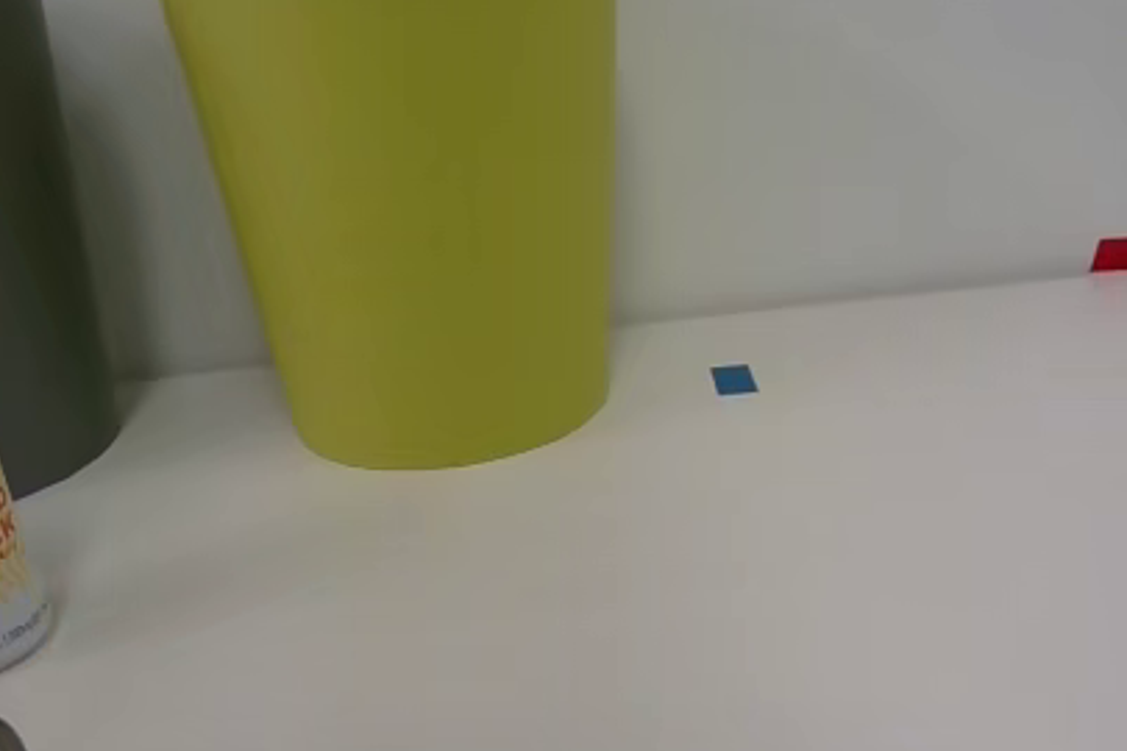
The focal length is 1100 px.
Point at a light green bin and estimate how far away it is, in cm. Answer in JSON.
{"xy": [413, 146], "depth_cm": 42.1}
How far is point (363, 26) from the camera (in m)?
0.396
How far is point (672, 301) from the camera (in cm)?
63.9
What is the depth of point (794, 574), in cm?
37.8
